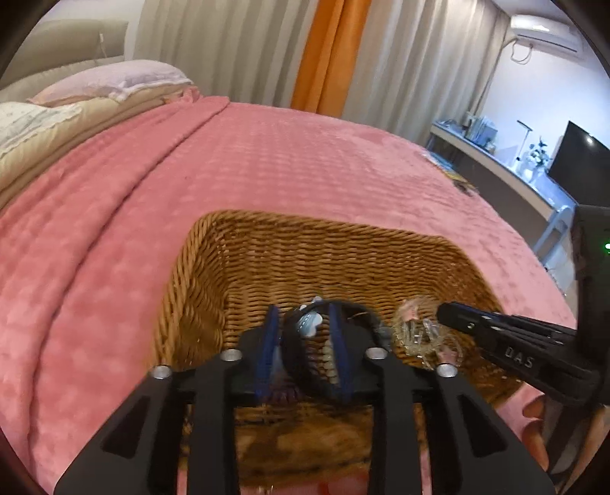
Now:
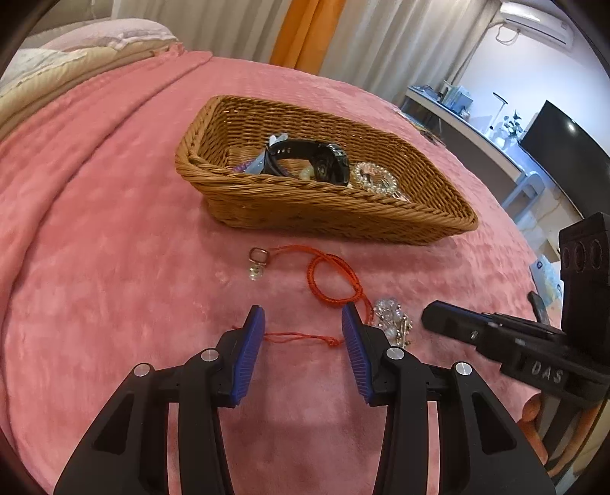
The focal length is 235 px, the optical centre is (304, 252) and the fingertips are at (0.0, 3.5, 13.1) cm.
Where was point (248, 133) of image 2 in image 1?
[253, 263]
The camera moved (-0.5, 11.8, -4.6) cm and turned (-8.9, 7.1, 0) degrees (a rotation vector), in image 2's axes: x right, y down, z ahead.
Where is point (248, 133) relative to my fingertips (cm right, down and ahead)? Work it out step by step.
Same point in image 1: (253, 263)
Lens distortion: too large to triangulate
Estimated depth ~ 24.3 cm
Right of the camera ~ -6.5 cm
Down from the camera ~ -13.8 cm
Offset = (right, down, depth) - fingertips = (-6.5, -13.8, 24.3) - (0.0, 3.5, 13.1) = (-6.5, -17.3, 11.2) cm
Between the fingers? no
